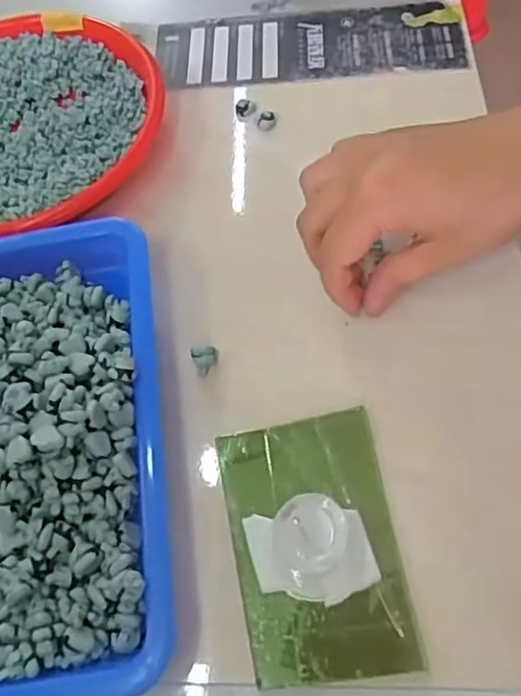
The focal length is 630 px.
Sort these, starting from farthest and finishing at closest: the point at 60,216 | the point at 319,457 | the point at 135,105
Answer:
1. the point at 135,105
2. the point at 60,216
3. the point at 319,457

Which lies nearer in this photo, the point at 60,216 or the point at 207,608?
the point at 207,608

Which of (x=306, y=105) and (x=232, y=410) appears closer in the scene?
(x=232, y=410)

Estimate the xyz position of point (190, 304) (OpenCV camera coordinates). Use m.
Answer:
(-0.036, -0.023, 0.325)

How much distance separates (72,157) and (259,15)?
0.18m

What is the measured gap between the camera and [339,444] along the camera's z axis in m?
0.28

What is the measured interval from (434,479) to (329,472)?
45 millimetres

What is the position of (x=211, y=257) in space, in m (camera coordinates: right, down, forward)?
(-0.027, -0.050, 0.344)

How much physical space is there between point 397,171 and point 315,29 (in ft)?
0.70

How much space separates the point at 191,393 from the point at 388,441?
9.4 cm

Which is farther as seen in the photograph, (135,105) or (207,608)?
(135,105)

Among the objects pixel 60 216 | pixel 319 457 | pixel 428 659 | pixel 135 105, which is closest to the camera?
pixel 428 659

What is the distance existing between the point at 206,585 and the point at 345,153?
0.20 metres

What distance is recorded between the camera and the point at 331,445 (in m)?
0.28

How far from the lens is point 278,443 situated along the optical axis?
0.28 meters

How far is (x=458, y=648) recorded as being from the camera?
9.74 inches

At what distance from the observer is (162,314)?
31.6 cm

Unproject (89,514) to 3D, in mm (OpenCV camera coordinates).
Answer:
(-70, 67, 262)

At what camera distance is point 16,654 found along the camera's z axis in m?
0.24

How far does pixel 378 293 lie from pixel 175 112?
0.19 metres

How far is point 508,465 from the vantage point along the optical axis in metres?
0.28

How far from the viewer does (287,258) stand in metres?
0.35

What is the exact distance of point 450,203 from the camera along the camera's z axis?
0.840 feet
